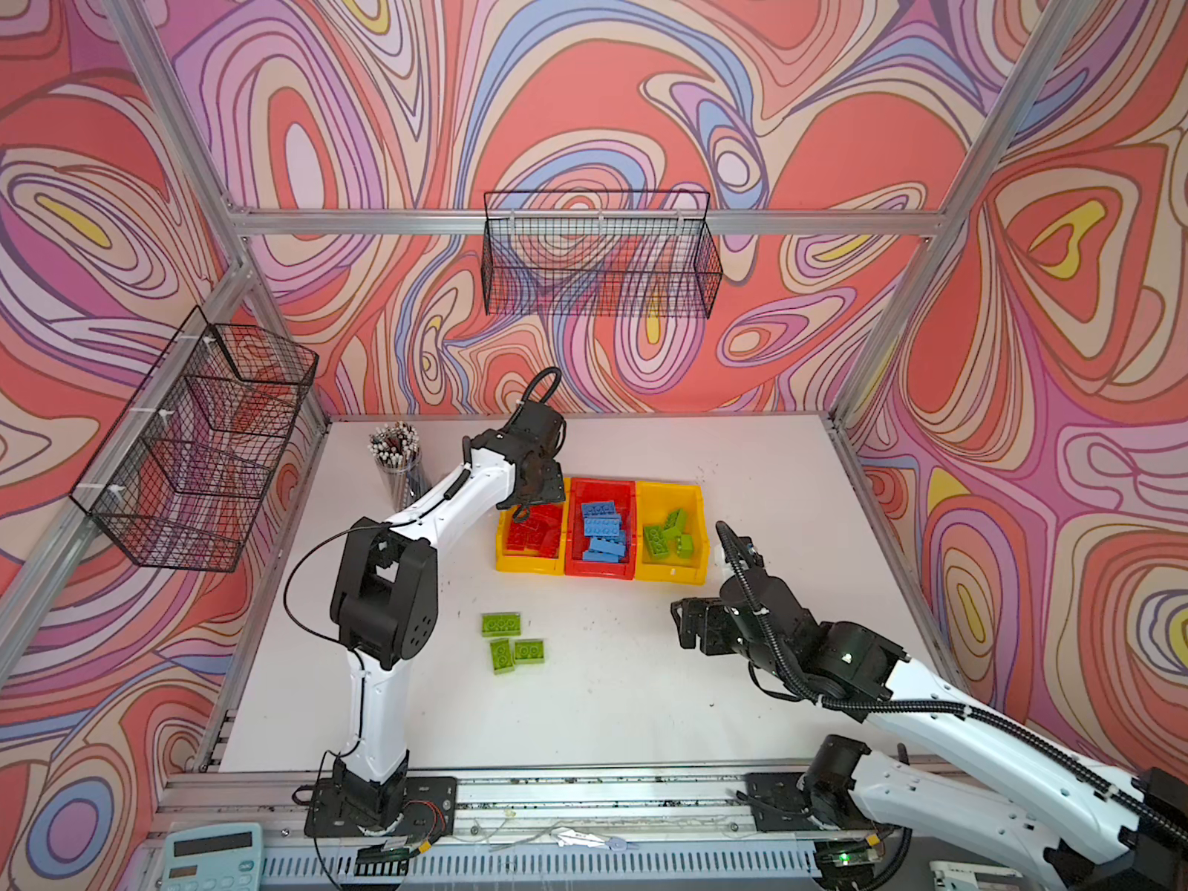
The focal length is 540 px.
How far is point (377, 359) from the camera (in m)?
1.172
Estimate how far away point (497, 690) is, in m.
0.869
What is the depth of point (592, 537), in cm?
98.4
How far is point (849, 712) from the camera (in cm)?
53.7
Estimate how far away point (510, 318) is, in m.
1.103
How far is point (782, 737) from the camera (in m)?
0.820
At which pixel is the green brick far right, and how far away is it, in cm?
(657, 537), 101.3 cm
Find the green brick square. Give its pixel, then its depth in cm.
(524, 650), 87.3 cm
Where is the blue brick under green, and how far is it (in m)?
(609, 530), 0.998 m
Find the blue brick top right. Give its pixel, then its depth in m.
(601, 510), 1.050 m
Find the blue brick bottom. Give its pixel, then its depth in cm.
(605, 548), 97.5 cm
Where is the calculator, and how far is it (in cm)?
(210, 857), 69.0 cm
